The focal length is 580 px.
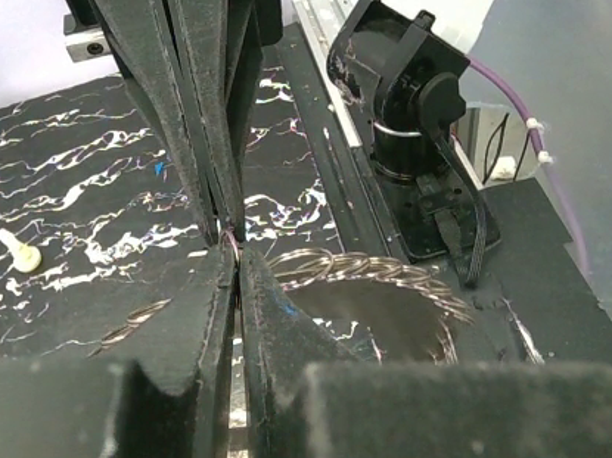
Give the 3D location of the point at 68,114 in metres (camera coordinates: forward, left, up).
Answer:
(0.617, 0.266, 0.129)

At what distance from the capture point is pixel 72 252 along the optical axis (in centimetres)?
50.1

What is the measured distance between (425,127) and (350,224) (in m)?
0.111

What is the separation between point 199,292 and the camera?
10.8 cm

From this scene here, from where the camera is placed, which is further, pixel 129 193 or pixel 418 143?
pixel 129 193

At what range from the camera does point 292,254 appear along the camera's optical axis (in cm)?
46.7

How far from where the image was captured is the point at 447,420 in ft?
0.110

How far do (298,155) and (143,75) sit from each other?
1.252ft

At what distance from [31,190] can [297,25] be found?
34.6cm

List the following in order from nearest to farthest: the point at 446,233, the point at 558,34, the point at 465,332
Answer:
the point at 465,332
the point at 446,233
the point at 558,34

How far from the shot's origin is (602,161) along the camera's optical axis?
479 millimetres

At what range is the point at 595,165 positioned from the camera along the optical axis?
47.9 centimetres

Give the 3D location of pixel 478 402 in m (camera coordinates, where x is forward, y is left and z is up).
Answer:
(0.034, -0.010, -0.010)

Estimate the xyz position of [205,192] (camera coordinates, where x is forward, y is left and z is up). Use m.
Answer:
(0.158, 0.028, 0.010)

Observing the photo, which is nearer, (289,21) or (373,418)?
(373,418)

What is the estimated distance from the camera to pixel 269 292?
111 mm

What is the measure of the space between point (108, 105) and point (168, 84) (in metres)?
0.508

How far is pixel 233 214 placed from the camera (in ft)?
0.528

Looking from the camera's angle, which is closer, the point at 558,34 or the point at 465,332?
the point at 465,332

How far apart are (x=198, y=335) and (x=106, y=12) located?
98 millimetres

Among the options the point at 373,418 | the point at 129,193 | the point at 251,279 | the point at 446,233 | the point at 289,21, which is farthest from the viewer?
the point at 289,21

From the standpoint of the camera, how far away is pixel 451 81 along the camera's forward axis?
0.386 metres

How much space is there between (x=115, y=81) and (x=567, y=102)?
0.465 m
